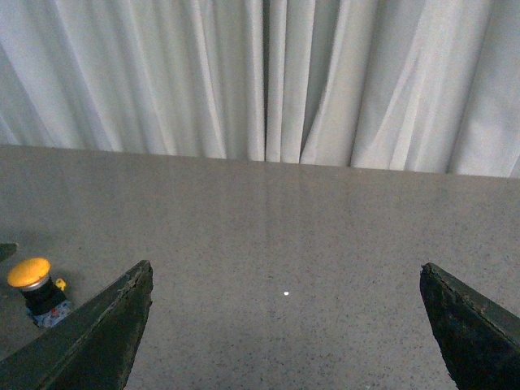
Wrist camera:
[request] Tell me the up/down offset of the yellow button at pixel [30, 277] relative to the end effector's line of sight in the wrist image.
[reply] Down: 0.161 meters
[request] To get my fingers lined up with the yellow button at pixel [30, 277], which way and how far do I move sideways?
[reply] Left: 0.240 meters
[request] Robot, how far forward along the gripper's axis is the yellow button at pixel [30, 277] from your fingertips?
[reply] Roughly 0.163 meters
